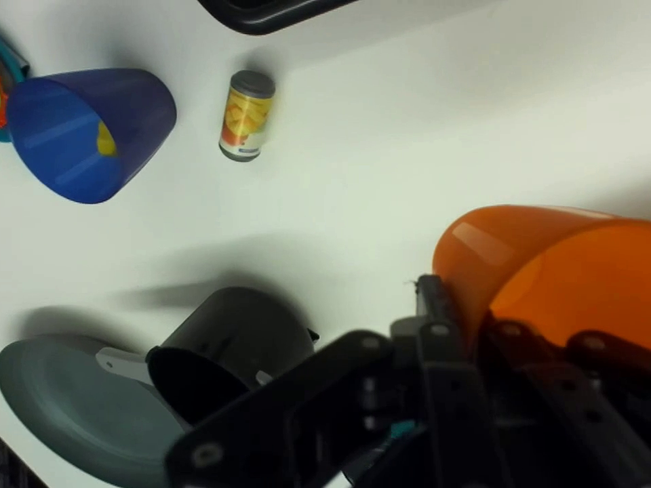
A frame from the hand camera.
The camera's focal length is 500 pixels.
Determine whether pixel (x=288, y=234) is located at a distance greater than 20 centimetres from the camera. Yes.
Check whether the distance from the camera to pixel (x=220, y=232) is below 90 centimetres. Yes.
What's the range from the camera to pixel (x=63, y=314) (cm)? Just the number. 53.1
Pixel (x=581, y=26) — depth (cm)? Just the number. 24.7
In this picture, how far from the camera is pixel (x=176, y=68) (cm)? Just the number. 33.4
